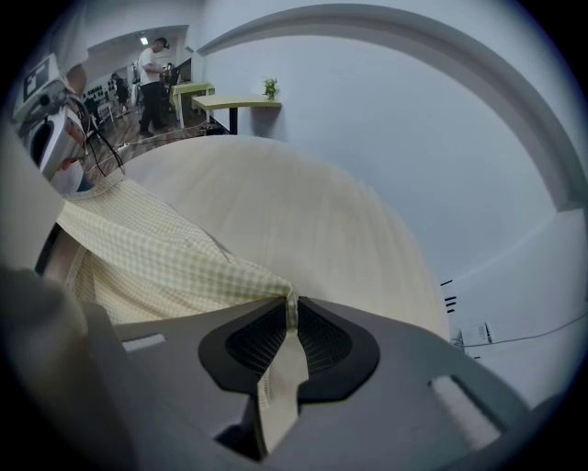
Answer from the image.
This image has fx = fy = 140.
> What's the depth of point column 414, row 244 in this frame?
300 mm.
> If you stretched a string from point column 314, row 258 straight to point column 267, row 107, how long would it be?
Estimated: 1476 mm.
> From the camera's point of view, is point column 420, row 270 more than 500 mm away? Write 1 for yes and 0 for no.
0
